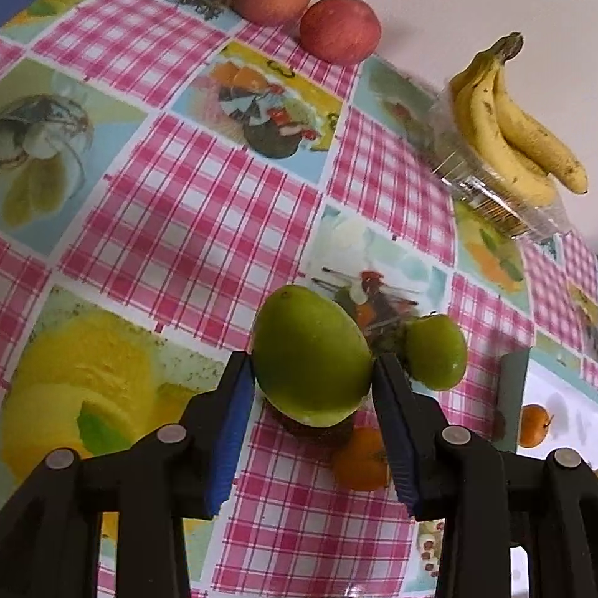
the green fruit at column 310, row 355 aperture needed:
0.040m
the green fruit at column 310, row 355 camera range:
0.105m
